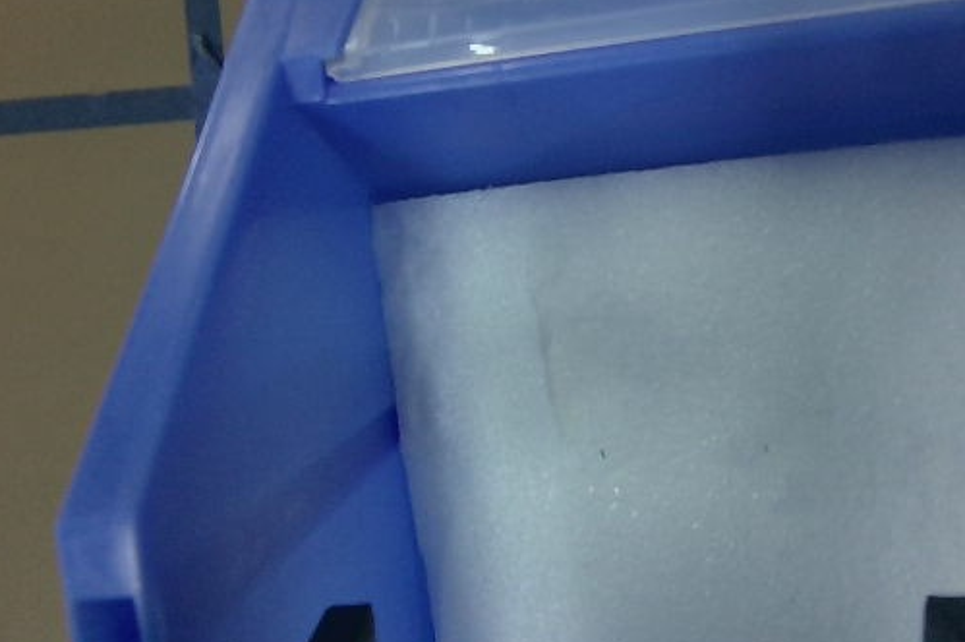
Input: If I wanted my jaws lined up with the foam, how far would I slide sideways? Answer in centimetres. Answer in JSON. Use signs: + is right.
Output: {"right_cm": 2.6}
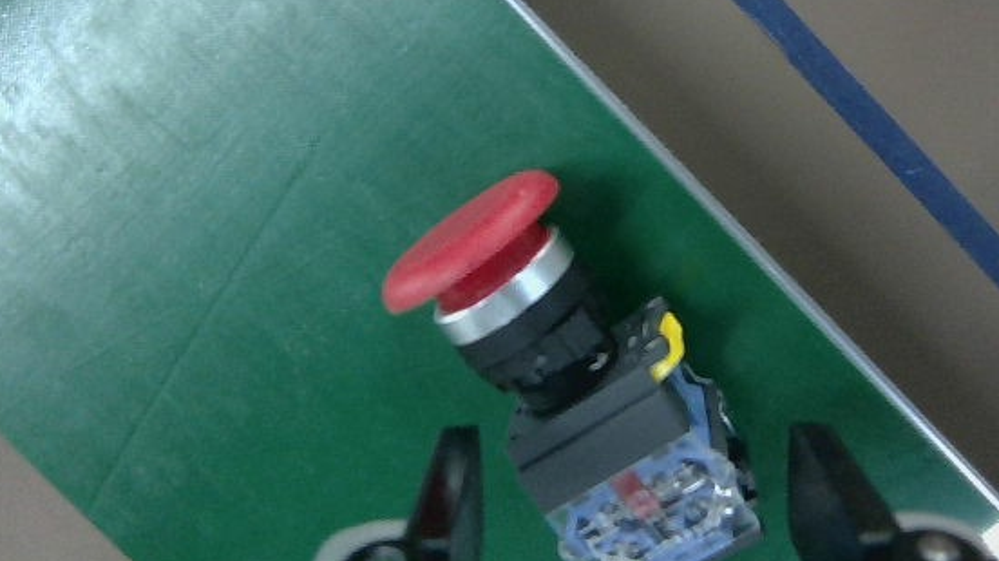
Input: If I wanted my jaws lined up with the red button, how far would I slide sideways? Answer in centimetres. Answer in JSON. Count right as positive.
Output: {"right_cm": -3.0}
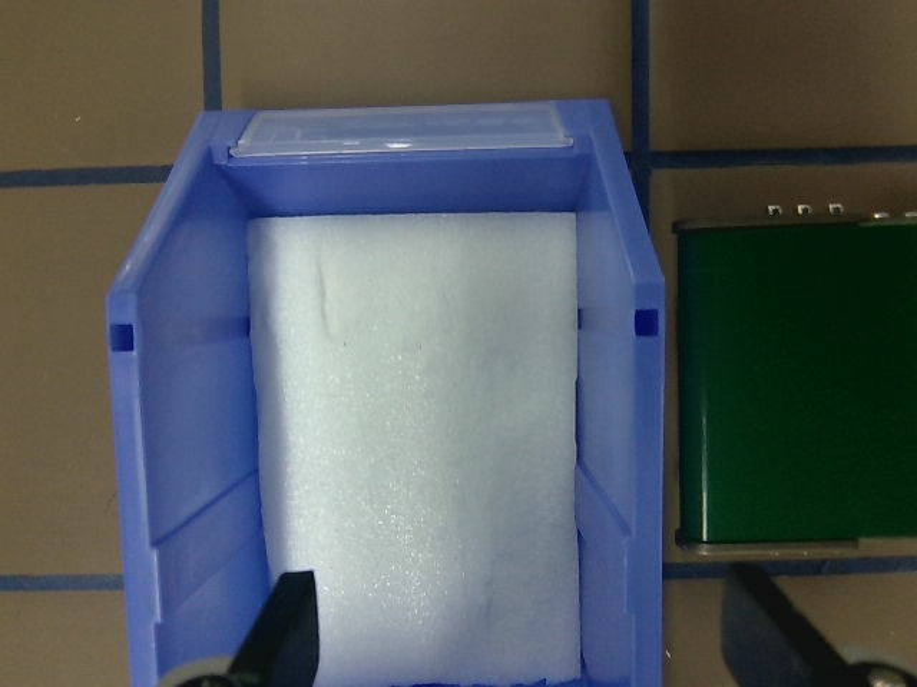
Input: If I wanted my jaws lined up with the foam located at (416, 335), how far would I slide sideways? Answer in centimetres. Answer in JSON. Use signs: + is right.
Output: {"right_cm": -3.8}
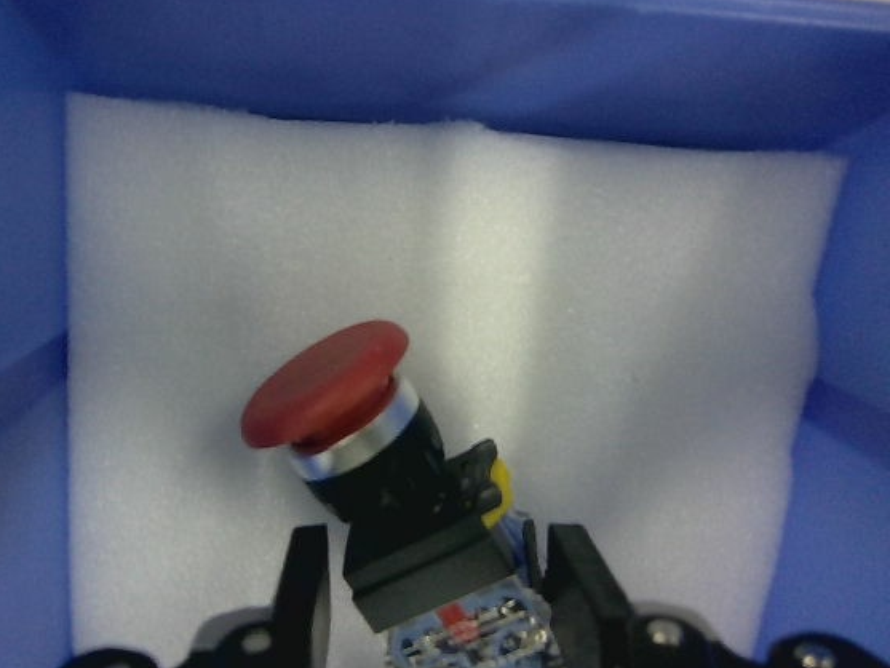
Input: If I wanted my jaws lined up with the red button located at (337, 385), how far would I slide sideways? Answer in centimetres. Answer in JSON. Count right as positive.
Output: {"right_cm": -2.0}
